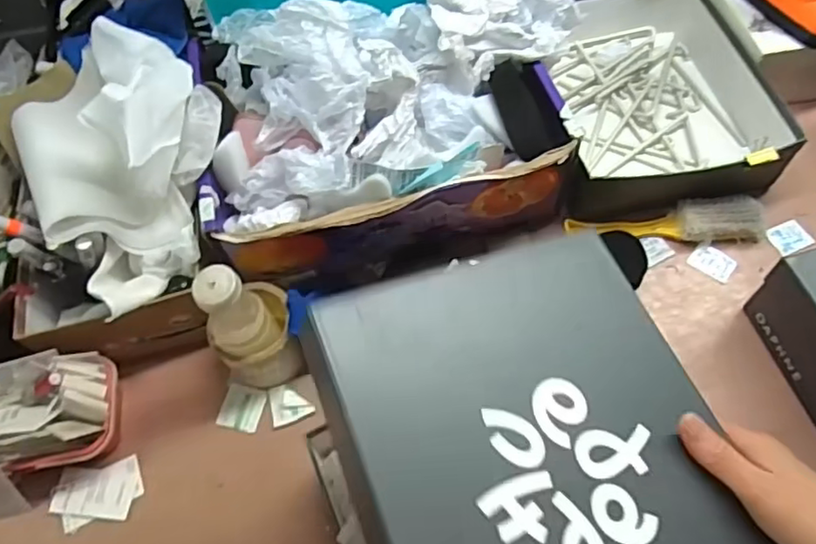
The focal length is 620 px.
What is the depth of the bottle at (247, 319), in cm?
62.1
